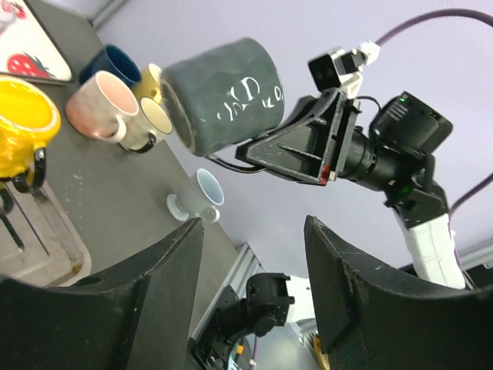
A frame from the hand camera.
**Question:** If you cut the photo vertically between the yellow mug @ x=29, y=116 and the grey mug @ x=223, y=95, would the grey mug @ x=223, y=95 be on the left-hand piece?
**Answer:** no

**Question:** Starting above the grey mug @ x=223, y=95, does the gripper need to move right in the image to reach the yellow mug @ x=29, y=116?
**Answer:** no

